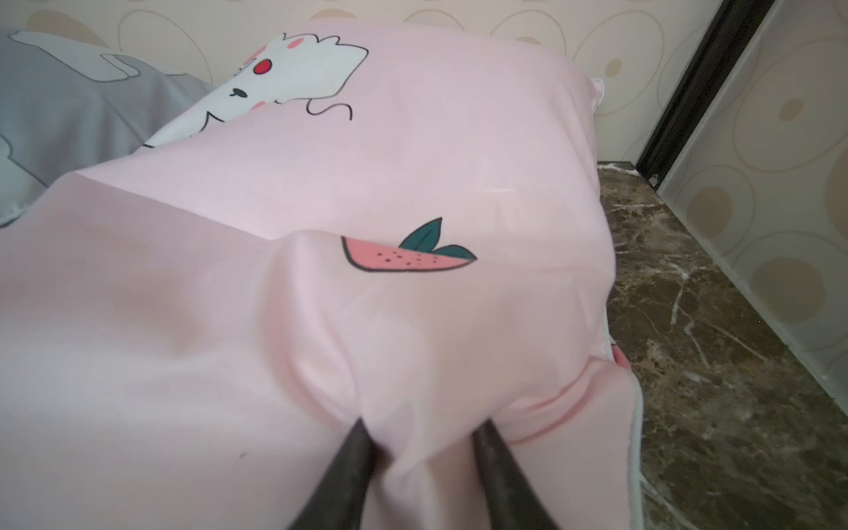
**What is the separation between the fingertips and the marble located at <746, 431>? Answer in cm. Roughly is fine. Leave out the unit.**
23

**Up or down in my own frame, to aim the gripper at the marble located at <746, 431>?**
down

